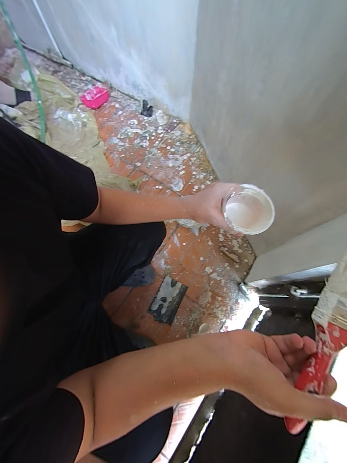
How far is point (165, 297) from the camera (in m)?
0.73
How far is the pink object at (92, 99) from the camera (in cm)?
112.7
